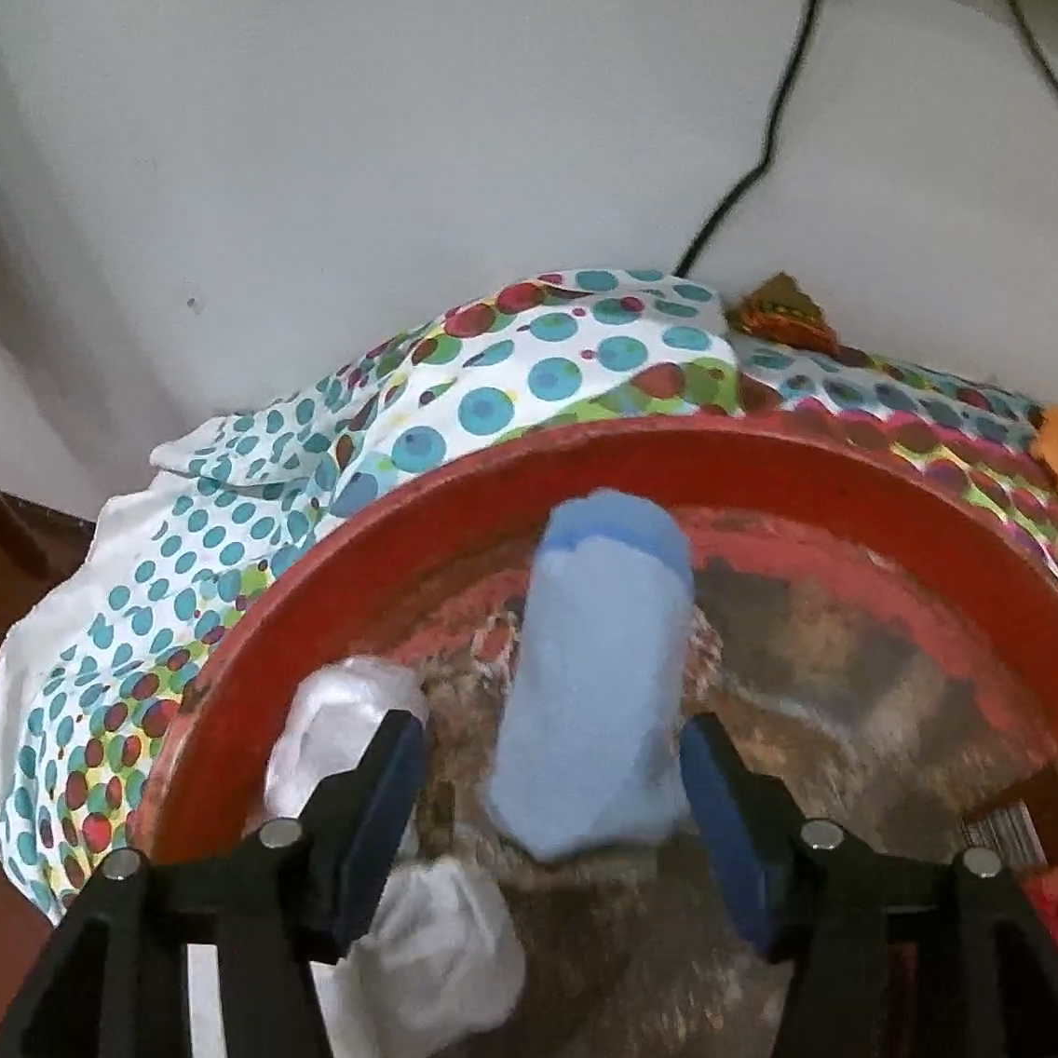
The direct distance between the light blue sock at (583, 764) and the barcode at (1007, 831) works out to 0.136 m.
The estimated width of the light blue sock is 0.043 m.
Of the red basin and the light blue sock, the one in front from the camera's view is the light blue sock.
